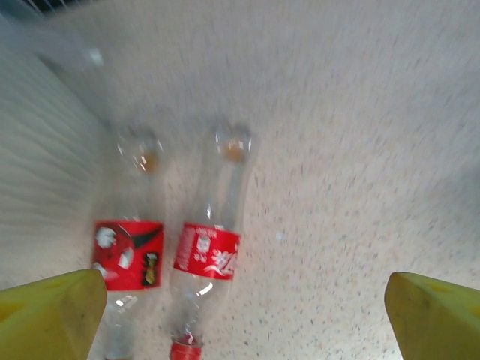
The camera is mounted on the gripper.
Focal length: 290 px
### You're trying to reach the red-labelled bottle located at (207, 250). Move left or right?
Left.

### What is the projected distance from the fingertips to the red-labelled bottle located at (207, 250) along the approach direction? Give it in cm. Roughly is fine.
15 centimetres.

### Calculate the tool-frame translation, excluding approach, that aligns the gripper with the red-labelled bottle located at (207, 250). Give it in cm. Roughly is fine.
Left: 3 centimetres; down: 11 centimetres.

